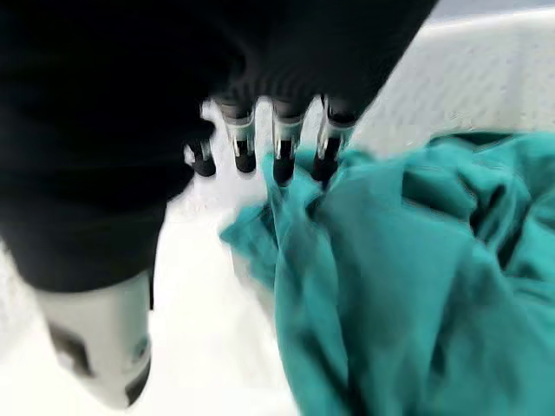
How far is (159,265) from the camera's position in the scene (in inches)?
10.86

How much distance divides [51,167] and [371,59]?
2.62 inches

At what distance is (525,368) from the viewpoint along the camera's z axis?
0.090m

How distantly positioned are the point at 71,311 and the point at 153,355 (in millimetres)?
154

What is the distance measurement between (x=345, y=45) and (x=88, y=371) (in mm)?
107

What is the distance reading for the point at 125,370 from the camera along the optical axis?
0.277 ft

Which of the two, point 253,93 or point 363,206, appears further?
point 363,206

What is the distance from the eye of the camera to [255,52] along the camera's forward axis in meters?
0.053

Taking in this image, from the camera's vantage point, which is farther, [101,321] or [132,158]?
[101,321]

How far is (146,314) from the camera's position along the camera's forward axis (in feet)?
0.277

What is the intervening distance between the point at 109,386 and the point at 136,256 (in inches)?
1.86

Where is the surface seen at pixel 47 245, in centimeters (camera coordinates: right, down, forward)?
(-4.6, 0.5, 5.9)

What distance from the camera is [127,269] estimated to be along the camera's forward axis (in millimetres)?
71

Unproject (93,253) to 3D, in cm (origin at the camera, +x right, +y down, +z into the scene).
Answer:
(-3.9, 0.7, 6.4)

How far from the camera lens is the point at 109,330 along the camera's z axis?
0.077 metres

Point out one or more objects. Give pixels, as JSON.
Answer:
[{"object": "teal laundry", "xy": [408, 287]}]

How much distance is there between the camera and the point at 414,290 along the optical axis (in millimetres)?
112

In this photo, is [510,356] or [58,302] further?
[510,356]
